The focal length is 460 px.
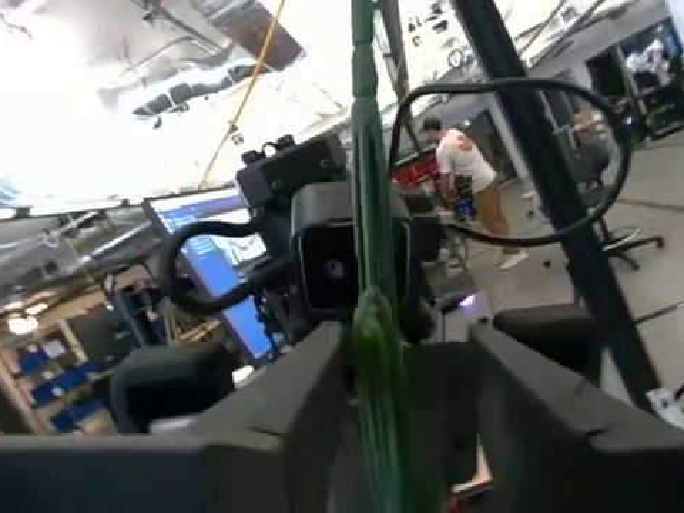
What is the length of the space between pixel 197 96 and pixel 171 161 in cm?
81.4

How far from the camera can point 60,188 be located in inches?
152.81

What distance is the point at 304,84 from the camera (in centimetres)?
413.7

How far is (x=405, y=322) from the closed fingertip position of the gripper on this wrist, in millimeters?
68

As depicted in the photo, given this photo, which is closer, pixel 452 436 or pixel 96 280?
pixel 452 436

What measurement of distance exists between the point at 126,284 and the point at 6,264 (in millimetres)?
4960

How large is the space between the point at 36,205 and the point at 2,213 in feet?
0.787

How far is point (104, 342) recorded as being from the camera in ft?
12.623

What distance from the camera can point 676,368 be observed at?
2028 mm

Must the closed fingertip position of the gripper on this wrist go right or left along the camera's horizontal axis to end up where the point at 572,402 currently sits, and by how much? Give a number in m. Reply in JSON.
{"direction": "right", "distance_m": 0.019}

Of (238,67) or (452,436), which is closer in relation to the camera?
(452,436)

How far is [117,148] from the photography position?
3.987m

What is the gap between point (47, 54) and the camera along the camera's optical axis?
3001mm

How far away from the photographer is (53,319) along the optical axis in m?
5.063

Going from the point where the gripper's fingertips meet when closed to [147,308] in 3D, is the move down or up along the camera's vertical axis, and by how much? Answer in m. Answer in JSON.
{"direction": "down", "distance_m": 0.102}

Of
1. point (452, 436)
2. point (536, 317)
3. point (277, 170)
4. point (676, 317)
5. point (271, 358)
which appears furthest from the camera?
point (676, 317)

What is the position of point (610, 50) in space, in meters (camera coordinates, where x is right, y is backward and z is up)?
(2.827, -4.710, 2.168)

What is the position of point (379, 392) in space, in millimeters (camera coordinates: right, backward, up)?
(9, -106, -31)

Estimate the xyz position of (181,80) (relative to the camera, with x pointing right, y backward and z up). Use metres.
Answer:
(-1.245, -3.648, 1.372)

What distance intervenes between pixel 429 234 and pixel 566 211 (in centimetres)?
41.8

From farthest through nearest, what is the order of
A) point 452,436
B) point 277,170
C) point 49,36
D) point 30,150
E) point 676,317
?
point 30,150 → point 49,36 → point 676,317 → point 277,170 → point 452,436

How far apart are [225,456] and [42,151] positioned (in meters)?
4.328

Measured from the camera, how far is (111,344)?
386.4 cm

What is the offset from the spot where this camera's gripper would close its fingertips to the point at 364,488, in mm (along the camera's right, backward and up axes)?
(-9, -19, -45)

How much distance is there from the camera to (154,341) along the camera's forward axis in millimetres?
1098

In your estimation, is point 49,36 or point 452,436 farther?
point 49,36

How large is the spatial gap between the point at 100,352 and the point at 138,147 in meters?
1.770
